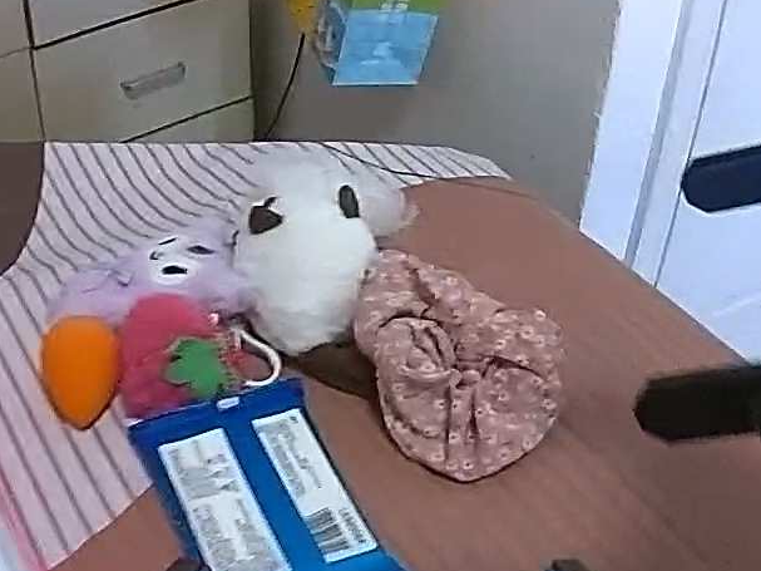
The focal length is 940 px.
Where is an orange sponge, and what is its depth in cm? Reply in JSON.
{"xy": [80, 368], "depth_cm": 42.3}
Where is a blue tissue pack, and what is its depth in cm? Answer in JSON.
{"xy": [266, 497], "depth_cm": 38.7}
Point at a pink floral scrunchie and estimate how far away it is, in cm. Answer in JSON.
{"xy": [467, 380], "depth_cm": 43.0}
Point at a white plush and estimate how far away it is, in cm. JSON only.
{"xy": [316, 265], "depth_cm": 44.8}
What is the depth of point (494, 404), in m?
0.429
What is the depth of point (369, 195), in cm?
50.1
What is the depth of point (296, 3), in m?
1.030
